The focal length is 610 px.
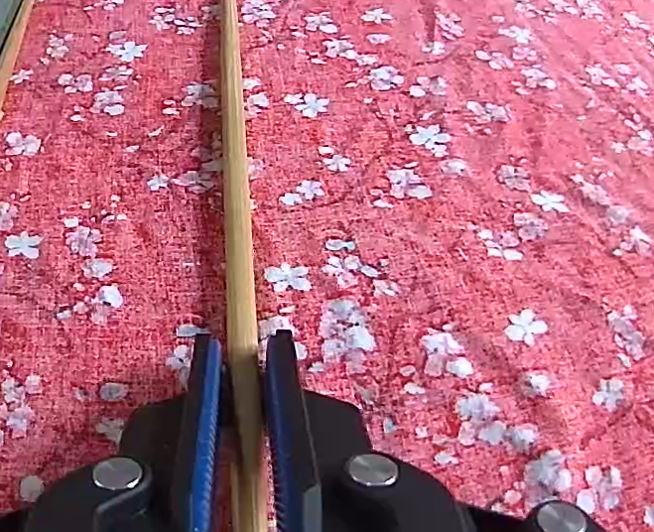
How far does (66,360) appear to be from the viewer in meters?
0.13

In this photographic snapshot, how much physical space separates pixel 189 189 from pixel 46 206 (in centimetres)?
4.0

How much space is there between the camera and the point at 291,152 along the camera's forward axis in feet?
0.56

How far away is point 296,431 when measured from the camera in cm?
8.7

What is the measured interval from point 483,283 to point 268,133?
7.4 cm

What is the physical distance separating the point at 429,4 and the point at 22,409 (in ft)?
0.65

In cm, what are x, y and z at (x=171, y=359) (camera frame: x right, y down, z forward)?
(-3.4, 2.1, 13.1)

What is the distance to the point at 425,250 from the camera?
0.503 ft

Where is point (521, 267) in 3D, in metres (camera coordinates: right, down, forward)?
(0.050, 0.001, 0.152)

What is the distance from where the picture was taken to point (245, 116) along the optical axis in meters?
0.18

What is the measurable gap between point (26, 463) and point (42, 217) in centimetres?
6.7

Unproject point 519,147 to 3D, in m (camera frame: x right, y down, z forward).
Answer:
(0.059, -0.035, 0.178)

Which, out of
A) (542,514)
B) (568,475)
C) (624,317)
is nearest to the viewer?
(542,514)

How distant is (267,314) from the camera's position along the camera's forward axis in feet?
0.46

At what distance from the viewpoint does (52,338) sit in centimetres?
13.1

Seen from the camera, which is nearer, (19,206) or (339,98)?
(19,206)

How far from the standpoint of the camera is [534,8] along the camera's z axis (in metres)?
0.23

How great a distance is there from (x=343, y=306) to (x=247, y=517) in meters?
0.05

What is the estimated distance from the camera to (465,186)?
0.17 metres

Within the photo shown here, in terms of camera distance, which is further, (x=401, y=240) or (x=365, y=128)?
(x=365, y=128)

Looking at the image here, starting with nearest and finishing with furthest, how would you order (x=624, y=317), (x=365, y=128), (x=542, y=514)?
(x=542, y=514)
(x=624, y=317)
(x=365, y=128)

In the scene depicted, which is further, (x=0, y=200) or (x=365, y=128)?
(x=365, y=128)

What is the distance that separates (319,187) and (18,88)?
10.8 cm
